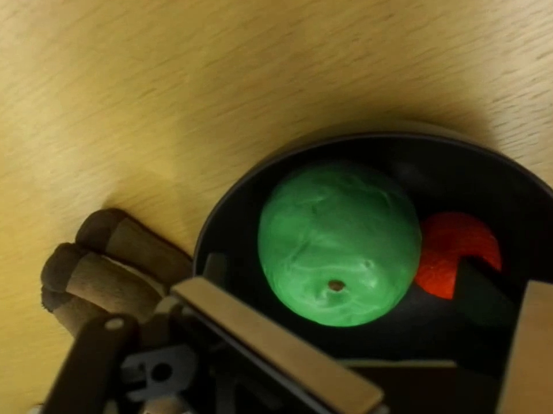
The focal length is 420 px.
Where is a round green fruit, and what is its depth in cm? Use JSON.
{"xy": [340, 246], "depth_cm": 17.2}
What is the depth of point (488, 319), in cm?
13.9
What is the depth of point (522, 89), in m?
0.192
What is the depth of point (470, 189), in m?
0.204
